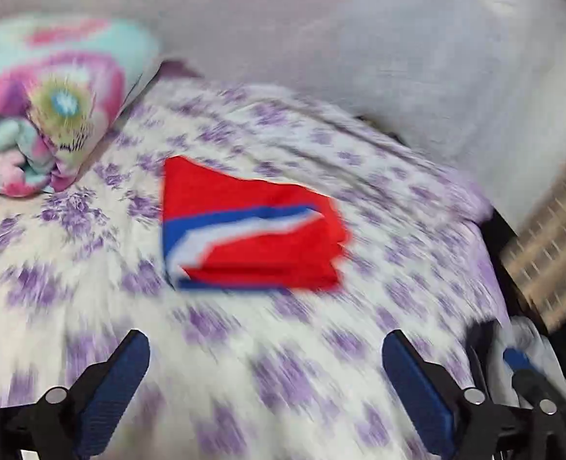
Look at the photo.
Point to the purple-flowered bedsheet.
(24, 284)
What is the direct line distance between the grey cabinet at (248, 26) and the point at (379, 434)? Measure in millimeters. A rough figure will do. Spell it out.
No grey cabinet visible.
